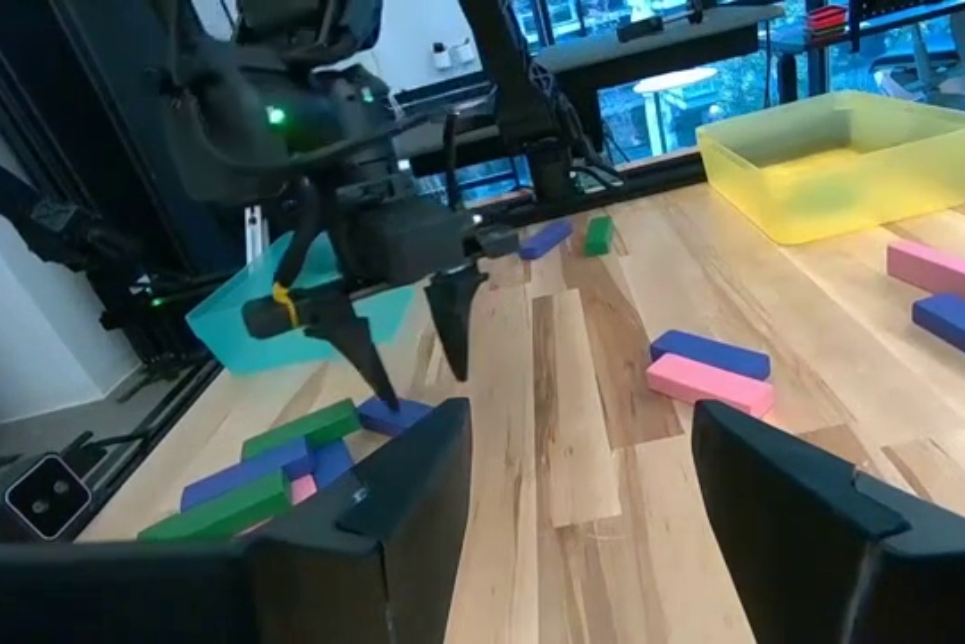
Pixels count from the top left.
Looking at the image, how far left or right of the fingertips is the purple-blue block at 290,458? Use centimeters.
Maybe 16.6 cm left.
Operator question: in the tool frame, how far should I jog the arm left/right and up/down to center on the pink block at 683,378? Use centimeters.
Shift 7.3 cm right and 9.9 cm down.
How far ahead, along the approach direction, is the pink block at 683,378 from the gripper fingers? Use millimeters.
221 mm.
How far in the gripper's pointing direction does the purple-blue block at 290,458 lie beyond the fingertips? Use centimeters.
Roughly 20.3 cm ahead of the tips.
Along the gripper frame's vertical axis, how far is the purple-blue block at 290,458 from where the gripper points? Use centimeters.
The gripper should go 14.5 cm down.
